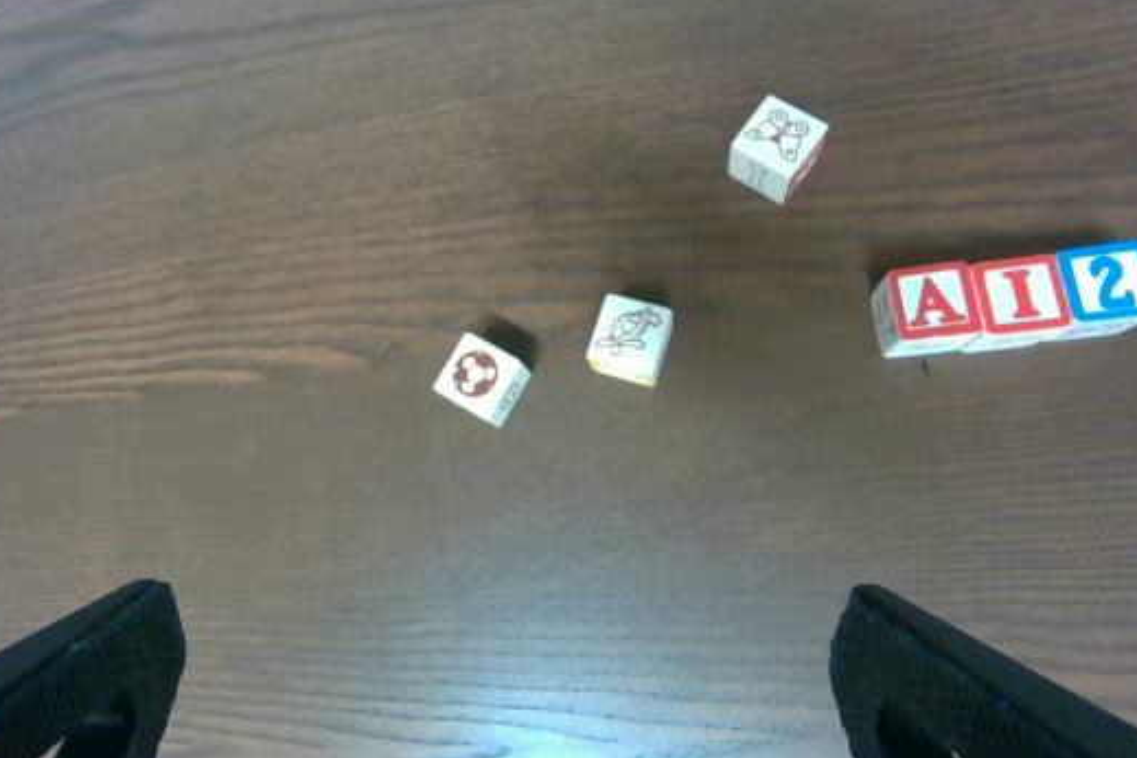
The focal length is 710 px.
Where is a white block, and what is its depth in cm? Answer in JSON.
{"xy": [629, 345], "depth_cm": 30.4}
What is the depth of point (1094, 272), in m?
0.267
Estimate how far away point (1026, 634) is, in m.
0.273
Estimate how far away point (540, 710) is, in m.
0.310
